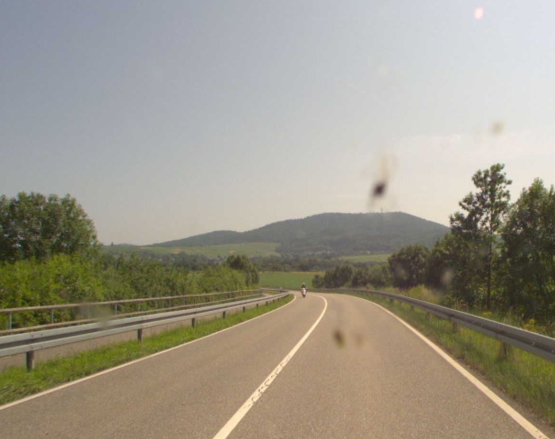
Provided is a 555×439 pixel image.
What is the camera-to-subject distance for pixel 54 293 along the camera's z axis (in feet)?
56.3

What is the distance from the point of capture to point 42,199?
2175 cm

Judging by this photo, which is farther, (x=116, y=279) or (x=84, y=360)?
(x=116, y=279)

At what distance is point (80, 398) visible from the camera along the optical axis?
250 inches

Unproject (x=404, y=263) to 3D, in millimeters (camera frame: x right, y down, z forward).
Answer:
(13154, 4373, 45995)

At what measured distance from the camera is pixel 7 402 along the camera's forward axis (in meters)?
6.37

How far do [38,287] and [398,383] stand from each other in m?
13.9

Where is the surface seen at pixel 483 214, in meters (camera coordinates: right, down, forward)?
(9.58, -0.28, 20.34)

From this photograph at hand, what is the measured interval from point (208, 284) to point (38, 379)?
3406 centimetres

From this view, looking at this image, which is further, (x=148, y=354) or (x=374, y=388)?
(x=148, y=354)

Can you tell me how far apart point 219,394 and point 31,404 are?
7.59 feet

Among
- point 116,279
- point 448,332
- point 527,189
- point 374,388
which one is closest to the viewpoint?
point 374,388

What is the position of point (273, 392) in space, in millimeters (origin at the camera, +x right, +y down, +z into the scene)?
(-28, 2336, 6199)

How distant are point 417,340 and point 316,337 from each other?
2946 mm

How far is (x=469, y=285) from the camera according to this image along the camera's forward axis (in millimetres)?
19382

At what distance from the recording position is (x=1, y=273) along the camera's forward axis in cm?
1745

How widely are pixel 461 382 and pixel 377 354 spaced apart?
9.69 ft

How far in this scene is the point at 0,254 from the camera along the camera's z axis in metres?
20.6

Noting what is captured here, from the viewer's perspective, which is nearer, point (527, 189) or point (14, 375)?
point (14, 375)

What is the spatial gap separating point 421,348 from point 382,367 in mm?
2309

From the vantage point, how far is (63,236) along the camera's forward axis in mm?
21209

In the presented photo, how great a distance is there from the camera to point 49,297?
1680 centimetres

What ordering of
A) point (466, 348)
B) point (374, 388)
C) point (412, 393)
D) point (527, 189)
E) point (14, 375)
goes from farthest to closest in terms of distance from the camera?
point (527, 189) → point (466, 348) → point (14, 375) → point (374, 388) → point (412, 393)
